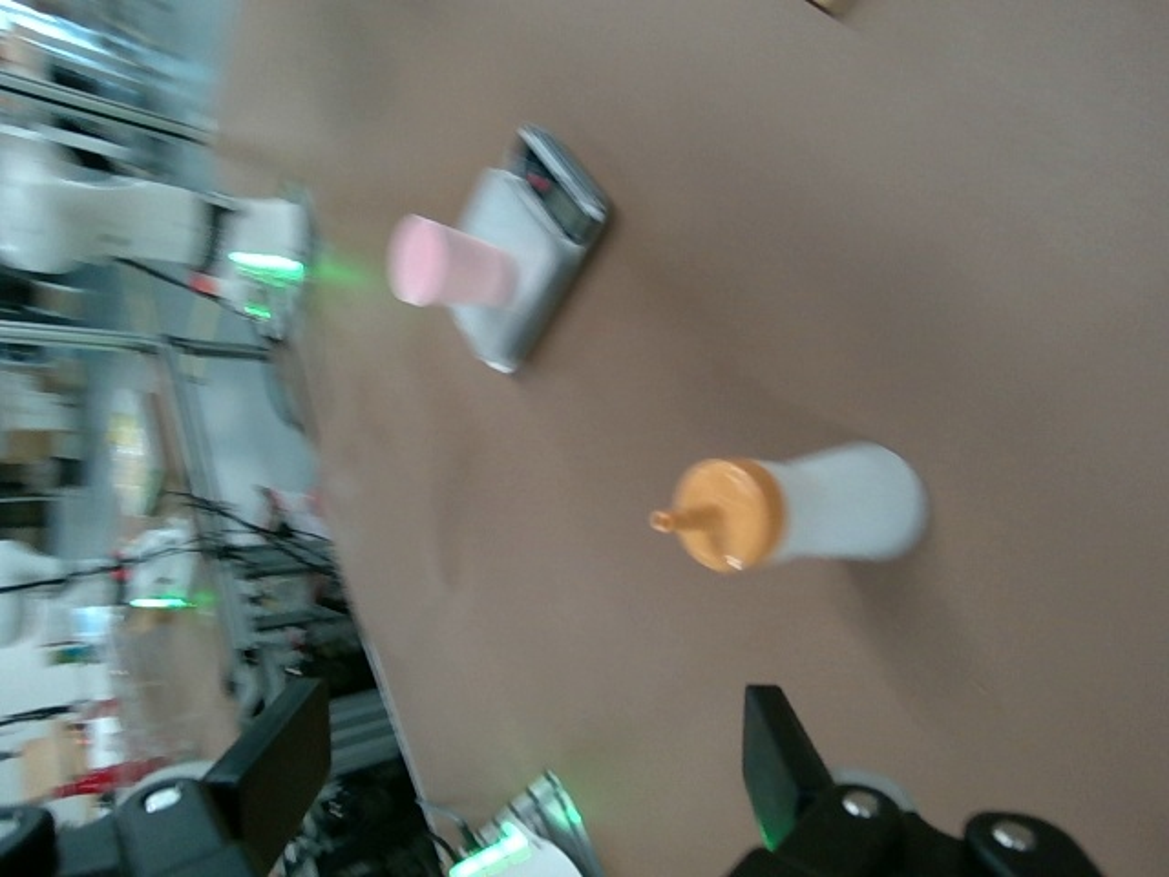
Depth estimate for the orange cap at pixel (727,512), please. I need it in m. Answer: About 0.334 m.
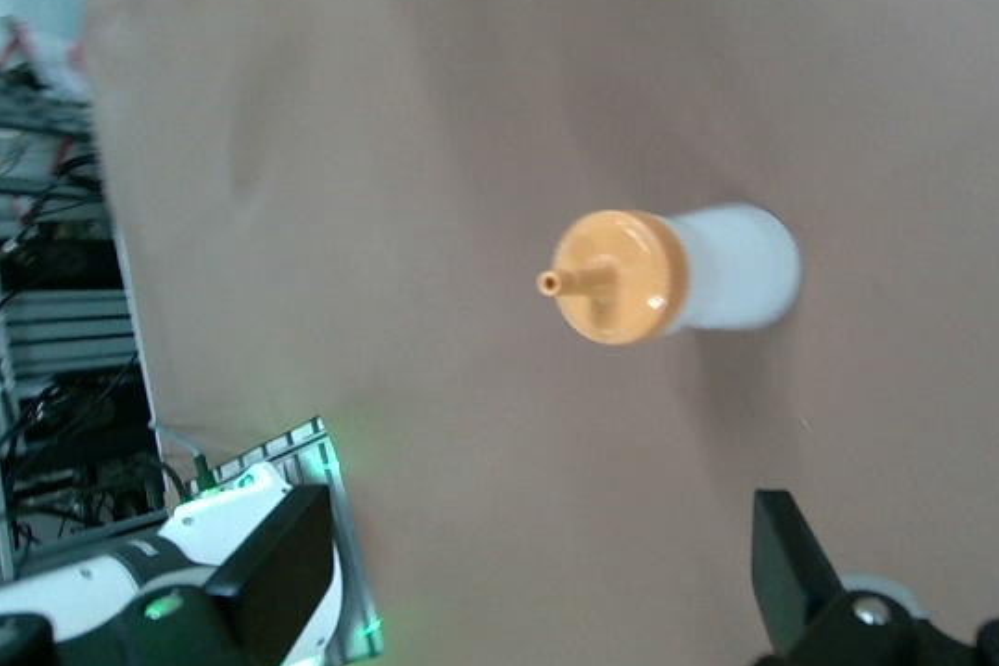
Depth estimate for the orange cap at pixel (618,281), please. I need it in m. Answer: About 0.275 m.
